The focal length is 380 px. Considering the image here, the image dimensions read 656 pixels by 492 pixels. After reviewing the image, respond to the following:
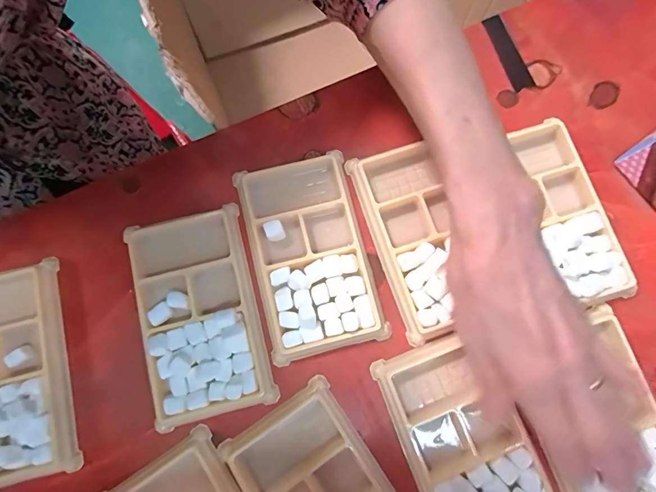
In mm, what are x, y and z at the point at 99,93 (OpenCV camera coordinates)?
(-238, -158, 399)

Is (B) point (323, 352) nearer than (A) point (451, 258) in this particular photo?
No

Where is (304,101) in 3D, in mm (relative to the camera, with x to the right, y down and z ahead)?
(-18, -111, 296)

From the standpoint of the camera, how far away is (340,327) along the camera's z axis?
253 millimetres

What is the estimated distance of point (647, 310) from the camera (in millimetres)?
269

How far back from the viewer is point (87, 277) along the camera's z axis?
26.5 centimetres

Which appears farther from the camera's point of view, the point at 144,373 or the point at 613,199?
the point at 613,199

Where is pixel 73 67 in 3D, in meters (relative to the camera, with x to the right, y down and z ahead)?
(-0.250, -0.175, 0.378)

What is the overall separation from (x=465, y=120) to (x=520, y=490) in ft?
0.73

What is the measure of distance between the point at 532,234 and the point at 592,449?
0.387ft

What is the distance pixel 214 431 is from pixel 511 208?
225 millimetres

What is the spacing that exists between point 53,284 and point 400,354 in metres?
0.24

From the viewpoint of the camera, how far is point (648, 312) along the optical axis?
0.27 metres

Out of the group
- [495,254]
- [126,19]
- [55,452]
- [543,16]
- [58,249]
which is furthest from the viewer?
[126,19]

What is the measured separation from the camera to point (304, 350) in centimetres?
25.4

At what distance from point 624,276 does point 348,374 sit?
198 mm

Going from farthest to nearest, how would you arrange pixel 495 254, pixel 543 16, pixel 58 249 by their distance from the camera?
pixel 543 16, pixel 58 249, pixel 495 254

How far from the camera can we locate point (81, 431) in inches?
9.74

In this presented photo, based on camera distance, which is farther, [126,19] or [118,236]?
[126,19]

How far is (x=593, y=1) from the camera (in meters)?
0.32

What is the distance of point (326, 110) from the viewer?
0.29 m

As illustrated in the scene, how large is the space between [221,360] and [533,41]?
34.2 cm

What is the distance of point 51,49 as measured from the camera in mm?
366
